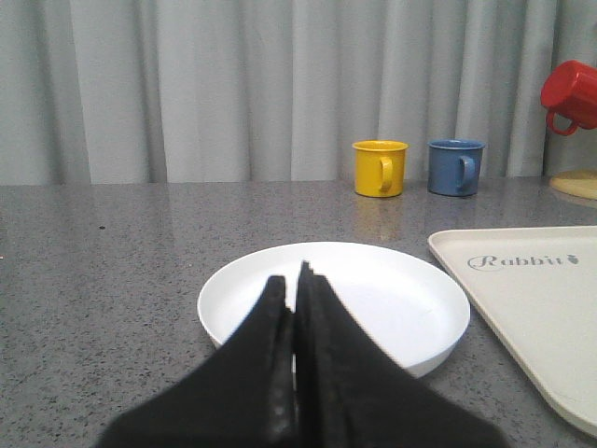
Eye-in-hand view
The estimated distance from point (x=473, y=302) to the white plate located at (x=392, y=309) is 5.8cm.
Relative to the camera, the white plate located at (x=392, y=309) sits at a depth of 33.9cm.
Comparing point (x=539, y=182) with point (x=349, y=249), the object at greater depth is point (x=539, y=182).
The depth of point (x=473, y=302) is 33.2cm.
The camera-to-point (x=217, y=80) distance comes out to 68.2cm.
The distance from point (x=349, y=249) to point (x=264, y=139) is 35.7cm.
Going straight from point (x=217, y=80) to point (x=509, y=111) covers 45.3cm.
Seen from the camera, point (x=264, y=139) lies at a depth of 72.4cm.
